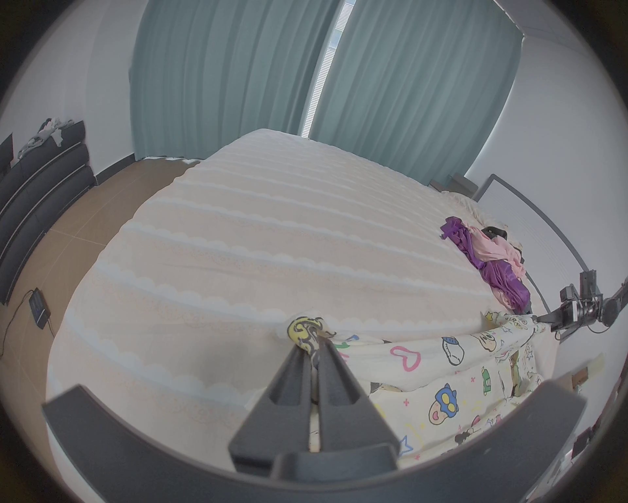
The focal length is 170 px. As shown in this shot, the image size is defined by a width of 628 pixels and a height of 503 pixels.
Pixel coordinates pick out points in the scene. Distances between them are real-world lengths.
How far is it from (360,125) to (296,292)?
4.879ft

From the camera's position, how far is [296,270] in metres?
0.21

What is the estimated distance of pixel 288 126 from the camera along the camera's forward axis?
114.1 cm

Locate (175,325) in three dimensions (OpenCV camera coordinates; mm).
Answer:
(-127, 68, 122)

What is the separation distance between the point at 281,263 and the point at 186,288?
0.11 m

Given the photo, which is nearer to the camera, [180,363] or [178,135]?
[180,363]

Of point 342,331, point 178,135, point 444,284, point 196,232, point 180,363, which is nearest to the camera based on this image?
point 180,363

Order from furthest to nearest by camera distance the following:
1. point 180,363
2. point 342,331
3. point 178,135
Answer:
point 178,135 > point 342,331 > point 180,363

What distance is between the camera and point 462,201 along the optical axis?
109.8 centimetres

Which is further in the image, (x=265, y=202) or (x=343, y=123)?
(x=343, y=123)

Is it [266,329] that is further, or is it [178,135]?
[178,135]

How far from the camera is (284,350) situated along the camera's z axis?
5.55 inches

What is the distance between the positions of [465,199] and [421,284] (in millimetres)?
1475

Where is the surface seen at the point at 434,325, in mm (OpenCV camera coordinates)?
(180, 109, 206)

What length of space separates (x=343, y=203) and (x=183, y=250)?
32.6 centimetres

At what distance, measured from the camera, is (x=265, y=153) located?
1.665ft

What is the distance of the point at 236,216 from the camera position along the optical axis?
0.25 metres

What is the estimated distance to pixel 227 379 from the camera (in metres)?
0.11

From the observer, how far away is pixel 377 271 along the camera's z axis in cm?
25.3

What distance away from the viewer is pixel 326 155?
2.292 feet

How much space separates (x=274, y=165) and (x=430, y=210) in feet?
2.15

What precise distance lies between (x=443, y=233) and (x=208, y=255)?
63.0 centimetres

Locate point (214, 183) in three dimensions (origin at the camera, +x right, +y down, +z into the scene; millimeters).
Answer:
(-201, -138, 302)
